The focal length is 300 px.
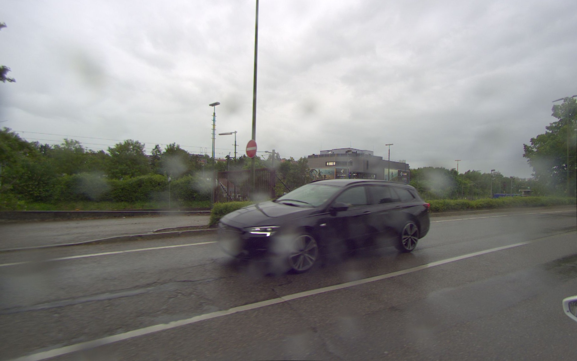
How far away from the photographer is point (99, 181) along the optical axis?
4331 cm

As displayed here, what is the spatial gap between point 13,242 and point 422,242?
873cm

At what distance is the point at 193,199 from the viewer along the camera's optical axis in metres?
51.0

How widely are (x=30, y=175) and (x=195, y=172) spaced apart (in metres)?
25.8

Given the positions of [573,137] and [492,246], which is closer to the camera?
[492,246]

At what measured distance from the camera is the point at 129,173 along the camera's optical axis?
4941 cm

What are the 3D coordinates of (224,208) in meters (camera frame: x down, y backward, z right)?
(0.71, -8.57, -1.91)

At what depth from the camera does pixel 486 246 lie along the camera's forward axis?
669 cm

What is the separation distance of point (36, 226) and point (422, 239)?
995 centimetres

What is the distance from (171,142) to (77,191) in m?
18.9

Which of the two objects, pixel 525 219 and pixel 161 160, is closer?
pixel 525 219

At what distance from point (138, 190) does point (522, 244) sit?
48558 mm

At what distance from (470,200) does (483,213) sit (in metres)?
2.12

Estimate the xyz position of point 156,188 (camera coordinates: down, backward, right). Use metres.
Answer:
(0.93, -47.25, -21.51)

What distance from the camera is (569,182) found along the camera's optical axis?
81.5ft

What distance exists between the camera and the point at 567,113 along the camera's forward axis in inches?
1023

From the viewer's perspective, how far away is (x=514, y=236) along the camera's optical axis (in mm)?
7869

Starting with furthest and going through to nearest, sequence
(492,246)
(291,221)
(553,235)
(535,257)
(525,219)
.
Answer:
(525,219), (553,235), (492,246), (535,257), (291,221)

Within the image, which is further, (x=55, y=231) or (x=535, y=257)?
(x=55, y=231)

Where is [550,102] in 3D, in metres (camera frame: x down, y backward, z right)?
(-6.90, -26.57, 23.33)

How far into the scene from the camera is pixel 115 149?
5310 centimetres

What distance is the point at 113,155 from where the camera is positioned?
52505 mm

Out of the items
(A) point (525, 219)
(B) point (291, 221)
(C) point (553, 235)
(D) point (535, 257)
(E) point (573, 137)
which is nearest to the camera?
(B) point (291, 221)
